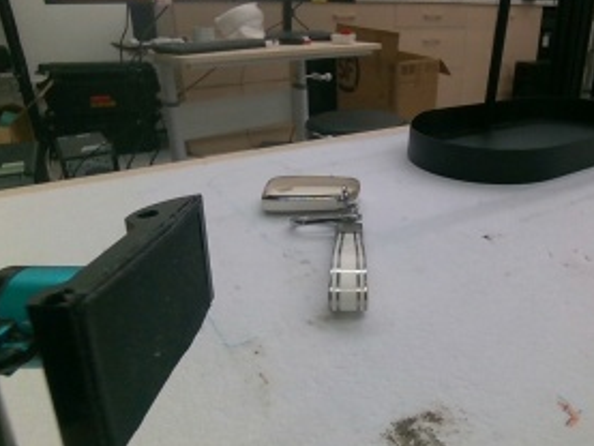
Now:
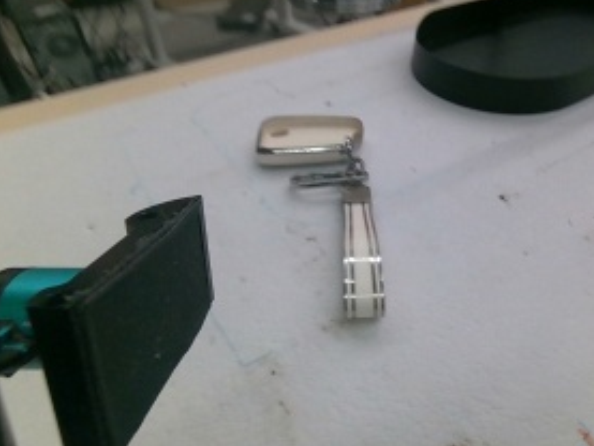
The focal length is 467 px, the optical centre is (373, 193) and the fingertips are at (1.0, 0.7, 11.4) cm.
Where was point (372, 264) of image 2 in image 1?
[357, 274]
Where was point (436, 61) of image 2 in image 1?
[429, 141]
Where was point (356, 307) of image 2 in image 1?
[341, 300]
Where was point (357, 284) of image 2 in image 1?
[341, 286]
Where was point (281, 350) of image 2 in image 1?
[266, 337]
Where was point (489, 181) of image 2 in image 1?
[475, 226]
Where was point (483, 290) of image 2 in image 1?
[465, 299]
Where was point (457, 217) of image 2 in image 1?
[443, 249]
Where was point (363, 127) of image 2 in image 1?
[360, 186]
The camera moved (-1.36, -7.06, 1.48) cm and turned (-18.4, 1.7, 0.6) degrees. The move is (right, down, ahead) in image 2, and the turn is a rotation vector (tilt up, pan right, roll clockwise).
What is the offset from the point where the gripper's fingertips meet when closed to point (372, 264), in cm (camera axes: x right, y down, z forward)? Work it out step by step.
In image 1: (357, 274)
Lens distortion: small
With the camera's turn undone = (357, 274) rotated by (18.4, -1.7, -0.6) degrees = (343, 123)
Parallax in y = 123 - 264 = -141 px
Pixels from centre = 123 - 193 = -70 px
Depth = (focal length × move down - pixels from centre × move ahead) / parallax = (467 × (-7.06) - (-70) × 1.48) / (-141) = (-3297.02 - (-103.6)) / (-141) = -3193.42 / (-141) = 22.6 cm
Right of the camera = (x - centre x) × depth / focal length = (372 - 373) × 22.6 / 467 = 0.0 cm
Down from the camera = (y - centre y) × depth / focal length = (264 - 193) × 22.6 / 467 = 3.4 cm
From the fingertips = (right, down, depth) - fingertips = (0.0, 3.4, 22.6) - (1.0, 0.7, 11.4) = (-1.0, 2.7, 11.2) cm
Between the fingers? no
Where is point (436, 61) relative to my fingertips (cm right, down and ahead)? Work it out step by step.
In image 1: (429, 141)
Lens distortion: small
With the camera's turn undone = (429, 141) rotated by (18.4, -1.7, -0.6) degrees = (418, -22)
Parallax in y = -22 - 61 = -83 px
Pixels from centre = -22 - 193 = -215 px
Depth = (focal length × move down - pixels from centre × move ahead) / parallax = (467 × (-7.06) - (-215) × 1.48) / (-83) = (-3297.02 - (-318.2)) / (-83) = -2978.82 / (-83) = 35.9 cm
Right of the camera = (x - centre x) × depth / focal length = (436 - 373) × 35.9 / 467 = 4.8 cm
Down from the camera = (y - centre y) × depth / focal length = (61 - 193) × 35.9 / 467 = -10.1 cm
From the fingertips = (right, down, depth) - fingertips = (4.8, -10.1, 35.9) - (1.0, 0.7, 11.4) = (3.8, -10.8, 24.5) cm
Between the fingers? no
